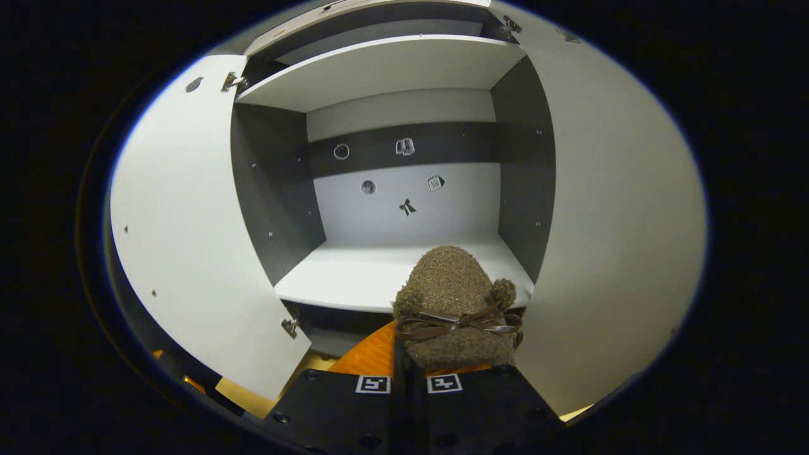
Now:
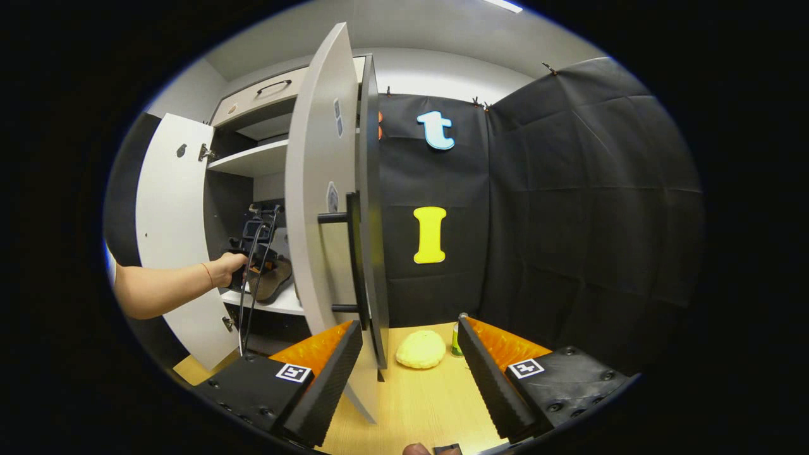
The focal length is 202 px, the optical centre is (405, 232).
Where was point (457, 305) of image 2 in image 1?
hidden
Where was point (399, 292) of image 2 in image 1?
hidden
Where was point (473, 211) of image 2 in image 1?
hidden
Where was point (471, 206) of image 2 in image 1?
hidden
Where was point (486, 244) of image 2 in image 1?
hidden
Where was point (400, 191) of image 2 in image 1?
hidden
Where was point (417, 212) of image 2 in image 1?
hidden
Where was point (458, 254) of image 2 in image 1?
hidden
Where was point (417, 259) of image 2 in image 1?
hidden
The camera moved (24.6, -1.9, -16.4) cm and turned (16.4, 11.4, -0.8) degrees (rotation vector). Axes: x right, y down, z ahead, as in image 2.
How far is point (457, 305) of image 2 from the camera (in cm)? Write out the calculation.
In image 1: hidden, so can't triangulate
Depth ≈ 112.5 cm
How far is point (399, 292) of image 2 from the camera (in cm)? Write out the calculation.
In image 1: hidden, so can't triangulate
Depth ≈ 106.0 cm
